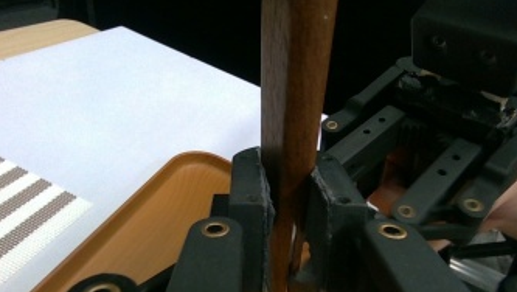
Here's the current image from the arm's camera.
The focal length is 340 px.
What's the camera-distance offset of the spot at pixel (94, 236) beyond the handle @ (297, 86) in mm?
About 134 millimeters.
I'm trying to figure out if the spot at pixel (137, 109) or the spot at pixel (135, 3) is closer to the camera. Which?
The spot at pixel (137, 109).
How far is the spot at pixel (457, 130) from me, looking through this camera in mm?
About 144 millimeters.
